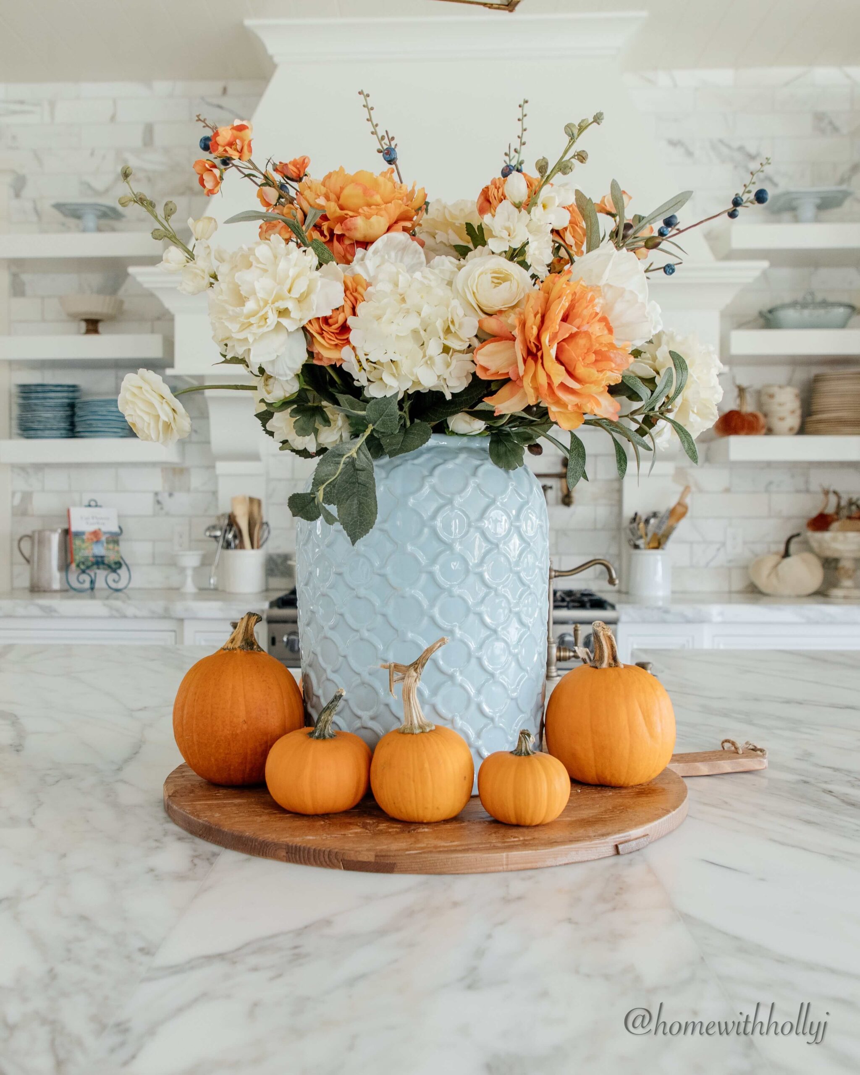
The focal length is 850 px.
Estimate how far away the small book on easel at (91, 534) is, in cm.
357.4
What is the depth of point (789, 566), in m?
3.375
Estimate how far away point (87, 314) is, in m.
3.477
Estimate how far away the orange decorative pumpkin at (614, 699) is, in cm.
79.2
